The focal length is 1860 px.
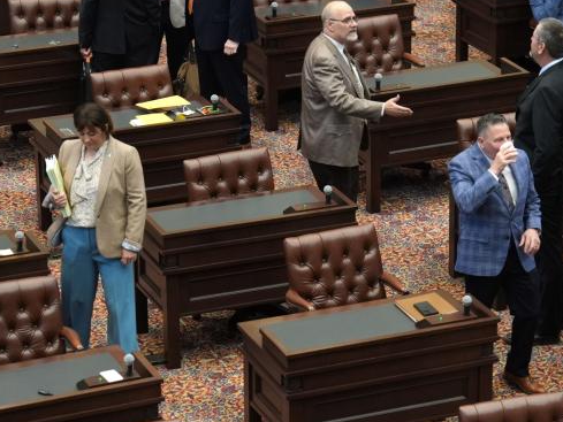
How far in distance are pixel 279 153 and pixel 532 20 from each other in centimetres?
226

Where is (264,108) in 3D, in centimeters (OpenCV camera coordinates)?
(-12, -74, 1350)

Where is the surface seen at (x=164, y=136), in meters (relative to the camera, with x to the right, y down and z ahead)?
(-0.72, -0.46, 11.60)

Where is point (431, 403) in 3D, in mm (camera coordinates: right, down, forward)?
(732, 942, 9057)

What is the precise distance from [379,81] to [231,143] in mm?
1021

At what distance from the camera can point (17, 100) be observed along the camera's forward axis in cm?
1275

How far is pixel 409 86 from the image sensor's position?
39.5 ft

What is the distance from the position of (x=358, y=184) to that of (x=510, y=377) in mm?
2800

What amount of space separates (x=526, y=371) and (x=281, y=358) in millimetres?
1661

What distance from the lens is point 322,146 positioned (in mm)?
10998

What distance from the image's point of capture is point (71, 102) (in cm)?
1285

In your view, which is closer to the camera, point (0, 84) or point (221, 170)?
point (221, 170)

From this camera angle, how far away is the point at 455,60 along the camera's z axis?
14.6 metres

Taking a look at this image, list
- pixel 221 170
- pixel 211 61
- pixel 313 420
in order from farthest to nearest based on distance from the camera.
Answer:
1. pixel 211 61
2. pixel 221 170
3. pixel 313 420

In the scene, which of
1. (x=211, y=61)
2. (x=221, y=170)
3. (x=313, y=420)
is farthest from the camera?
(x=211, y=61)

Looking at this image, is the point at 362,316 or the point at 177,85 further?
the point at 177,85

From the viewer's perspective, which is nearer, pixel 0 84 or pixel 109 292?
pixel 109 292

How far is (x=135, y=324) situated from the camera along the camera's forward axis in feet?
32.1

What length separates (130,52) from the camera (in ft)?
41.2

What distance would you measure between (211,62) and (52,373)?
171 inches

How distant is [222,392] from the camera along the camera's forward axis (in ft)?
32.7

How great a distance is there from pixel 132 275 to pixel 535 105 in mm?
2271

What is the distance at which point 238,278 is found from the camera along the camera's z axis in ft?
33.7
